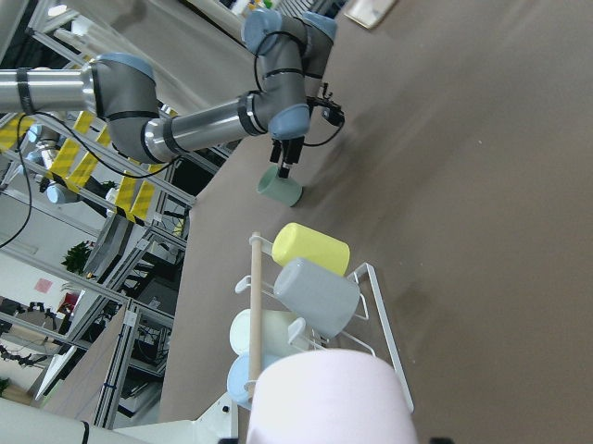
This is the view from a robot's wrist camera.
Depth reading at point (431, 121)? Answer in m. Format: JSON Answer: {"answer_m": 0.704}
What depth does the camera see point (298, 132) at? Answer in m. Format: JSON Answer: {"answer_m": 0.768}
Compared with point (561, 174), is point (194, 248) closer to the camera? Format: JSON Answer: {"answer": false}
